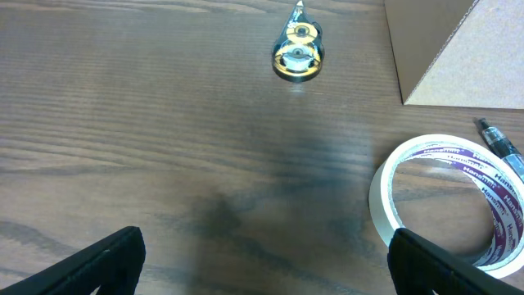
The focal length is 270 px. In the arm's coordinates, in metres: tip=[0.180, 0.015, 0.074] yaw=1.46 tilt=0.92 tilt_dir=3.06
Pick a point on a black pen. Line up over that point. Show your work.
Black pen: at (503, 148)
Going straight down, the gripper lands at: (267, 259)
Offset right in the image ~ 0.173 m
Offset up in the image ~ 0.075 m
Image right, in the arm's axes = (cos(yaw), sin(yaw)) = (cos(1.46), sin(1.46)) = (0.111, 0.994)
Image up, in the arm's axes = (-sin(yaw), cos(yaw)) = (-0.994, 0.111)
Move = offset right * image right + offset up * image up = 0.173 * (0.111, 0.994) + 0.075 * (-0.994, 0.111) = (-0.055, 0.180) m
Target = tip + move = (0.180, 0.015) + (-0.055, 0.180) = (0.125, 0.195) m
Distance to move = sqrt((-0.055)**2 + 0.180**2) = 0.188 m
Lined up before moving (within 0.02 m)? 0.188 >= 0.02, so no
